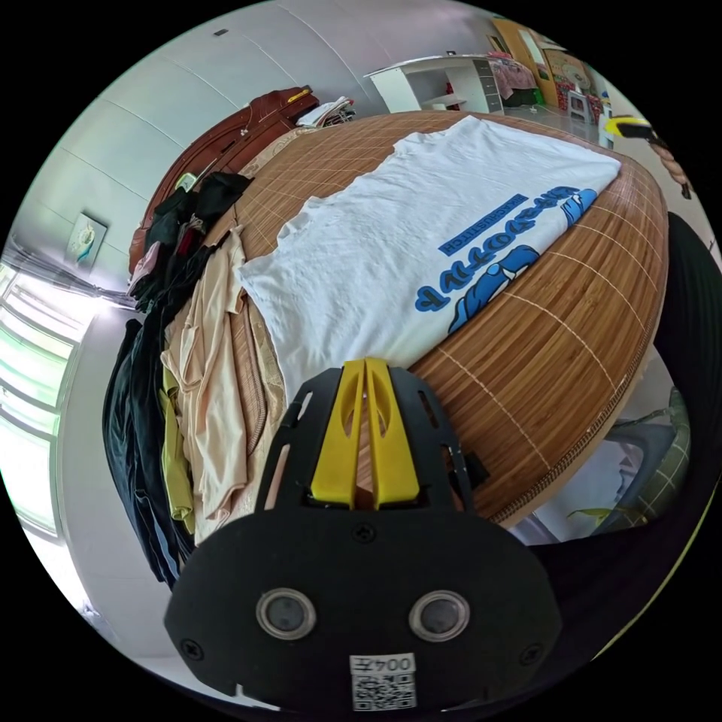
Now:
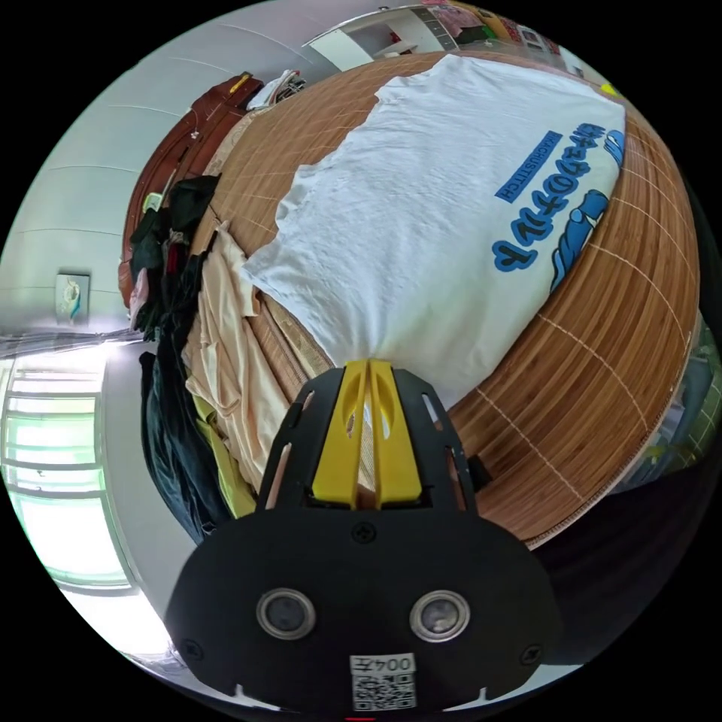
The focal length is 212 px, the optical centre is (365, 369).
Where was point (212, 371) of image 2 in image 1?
[186, 350]
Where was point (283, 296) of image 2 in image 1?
[260, 300]
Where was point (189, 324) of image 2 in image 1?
[180, 305]
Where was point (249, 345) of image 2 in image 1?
[223, 336]
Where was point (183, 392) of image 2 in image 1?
[156, 361]
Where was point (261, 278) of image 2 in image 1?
[249, 282]
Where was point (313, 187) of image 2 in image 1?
[314, 218]
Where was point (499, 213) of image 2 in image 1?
[435, 264]
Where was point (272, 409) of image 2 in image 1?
[224, 394]
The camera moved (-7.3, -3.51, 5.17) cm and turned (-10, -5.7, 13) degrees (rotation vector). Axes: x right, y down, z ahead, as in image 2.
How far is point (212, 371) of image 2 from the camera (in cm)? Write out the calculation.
Same point in image 1: (186, 350)
Lens distortion: too large to triangulate
Estimated depth: about 46.7 cm
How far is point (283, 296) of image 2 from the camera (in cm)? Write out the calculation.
Same point in image 1: (260, 300)
Lens distortion: too large to triangulate
Estimated depth: about 35.7 cm
